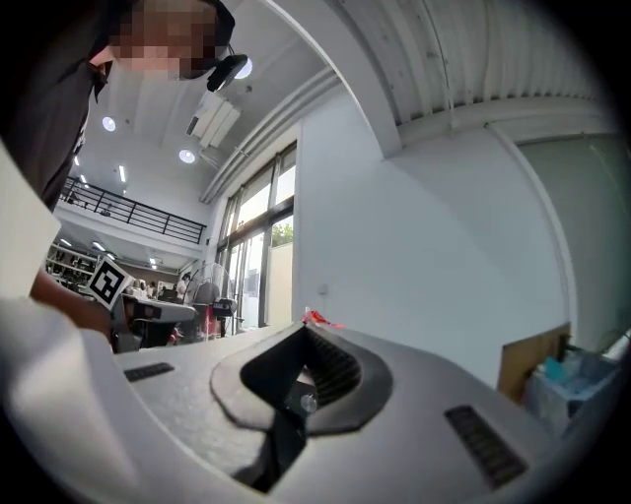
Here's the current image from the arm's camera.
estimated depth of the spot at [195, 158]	3.82 metres
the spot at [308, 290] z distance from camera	1.42 metres
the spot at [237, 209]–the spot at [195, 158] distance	2.60 metres
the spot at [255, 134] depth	2.90 metres
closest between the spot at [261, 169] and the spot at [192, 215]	The spot at [261, 169]
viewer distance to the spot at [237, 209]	3.94 metres
